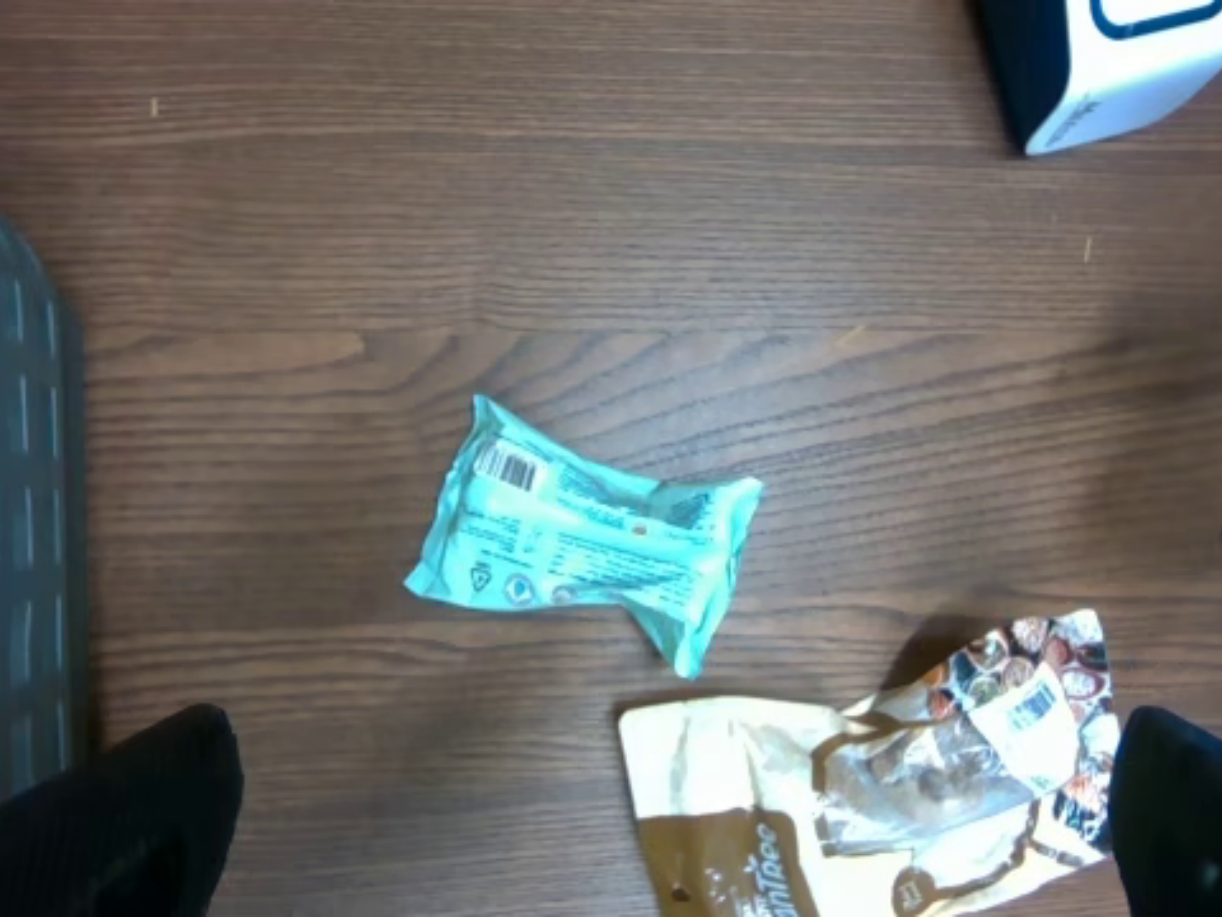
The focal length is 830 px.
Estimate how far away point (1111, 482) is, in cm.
40.1
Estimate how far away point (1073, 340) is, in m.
0.40
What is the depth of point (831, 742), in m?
0.37
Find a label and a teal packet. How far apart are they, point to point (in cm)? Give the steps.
Label: pixel (1024, 722), depth ≈ 36.1 cm
Teal packet: pixel (561, 531), depth ≈ 32.8 cm
Gap in the image plane ≈ 21.7 cm
Depth gap = 36.1 - 32.8 = 3.3 cm
Total distance = √(gap in the image plane² + depth gap²) = √(21.7² + 3.3²) = 21.9 cm
